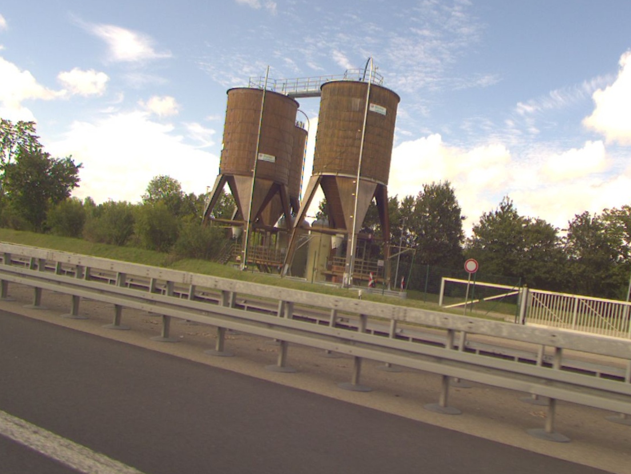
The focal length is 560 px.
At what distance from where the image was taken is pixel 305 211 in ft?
147

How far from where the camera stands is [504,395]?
341 inches

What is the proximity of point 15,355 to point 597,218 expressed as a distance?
1891 inches

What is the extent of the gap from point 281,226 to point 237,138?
9243 mm

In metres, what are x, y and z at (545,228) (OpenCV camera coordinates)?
(20.38, -0.71, 48.31)

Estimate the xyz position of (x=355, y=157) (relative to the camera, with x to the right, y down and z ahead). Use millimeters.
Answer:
(3108, -5728, 42985)

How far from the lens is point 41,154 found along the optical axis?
164 feet

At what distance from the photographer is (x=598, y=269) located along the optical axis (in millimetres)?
45996

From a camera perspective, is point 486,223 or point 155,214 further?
point 486,223

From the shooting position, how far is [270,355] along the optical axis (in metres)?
10.0

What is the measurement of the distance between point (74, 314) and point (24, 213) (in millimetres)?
42046

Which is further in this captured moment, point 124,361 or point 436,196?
point 436,196

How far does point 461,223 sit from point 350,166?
19.0 m

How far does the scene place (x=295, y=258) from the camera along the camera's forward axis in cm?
5403

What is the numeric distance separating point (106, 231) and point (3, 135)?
68.6ft

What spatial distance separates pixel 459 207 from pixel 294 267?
1851cm

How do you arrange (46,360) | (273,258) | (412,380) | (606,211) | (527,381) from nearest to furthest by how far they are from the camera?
(527,381) → (46,360) → (412,380) → (606,211) → (273,258)

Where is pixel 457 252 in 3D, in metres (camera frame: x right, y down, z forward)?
(14.52, 1.51, 56.28)

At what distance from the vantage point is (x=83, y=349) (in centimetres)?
833

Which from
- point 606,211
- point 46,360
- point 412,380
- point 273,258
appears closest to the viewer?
point 46,360

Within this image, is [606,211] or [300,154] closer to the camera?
[606,211]

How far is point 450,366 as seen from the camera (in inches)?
260

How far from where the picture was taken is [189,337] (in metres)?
11.0
